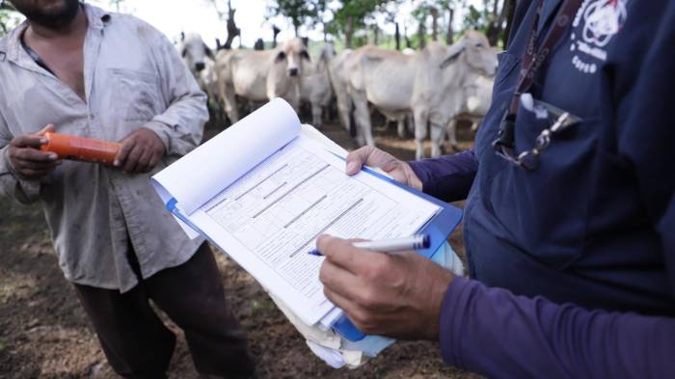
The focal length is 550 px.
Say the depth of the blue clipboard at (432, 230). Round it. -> Roughly 58 centimetres
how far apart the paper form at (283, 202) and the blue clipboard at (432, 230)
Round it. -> Roughly 17 centimetres
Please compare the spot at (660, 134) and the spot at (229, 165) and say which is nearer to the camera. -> The spot at (660, 134)
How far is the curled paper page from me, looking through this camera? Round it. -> Roughly 65 centimetres
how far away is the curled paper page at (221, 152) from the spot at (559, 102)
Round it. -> Roughly 38 centimetres
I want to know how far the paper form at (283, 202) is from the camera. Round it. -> Roughly 63 centimetres
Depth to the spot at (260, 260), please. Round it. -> Roughly 56 centimetres
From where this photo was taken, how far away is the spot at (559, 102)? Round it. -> Roughly 47 centimetres
